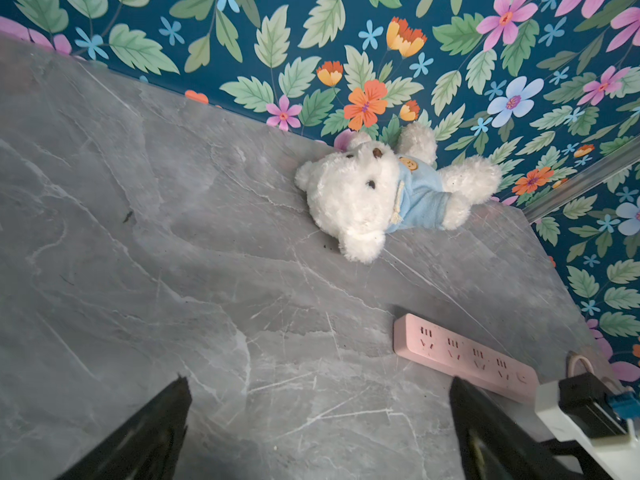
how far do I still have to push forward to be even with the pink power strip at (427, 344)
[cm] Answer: 17.0 cm
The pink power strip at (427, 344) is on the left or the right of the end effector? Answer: Right
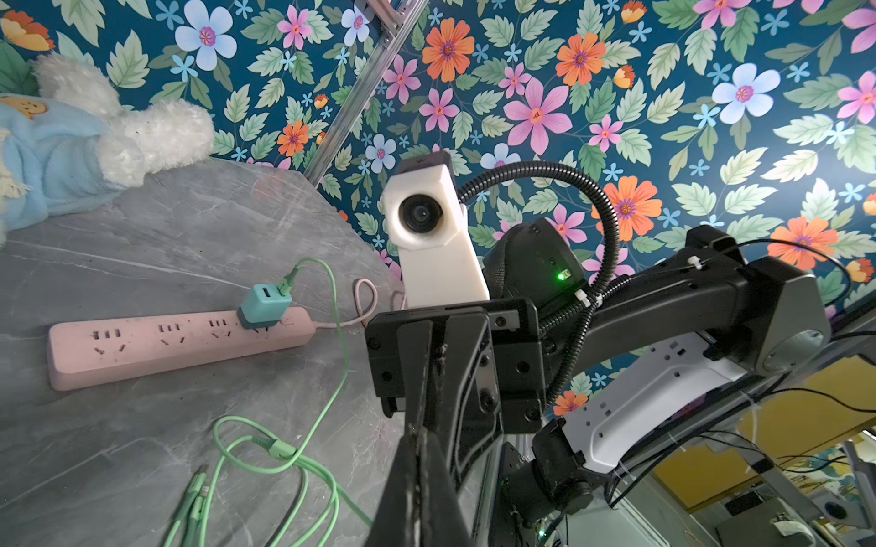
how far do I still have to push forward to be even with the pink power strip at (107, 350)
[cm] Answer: 13.0 cm
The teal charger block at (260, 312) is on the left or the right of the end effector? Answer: Left
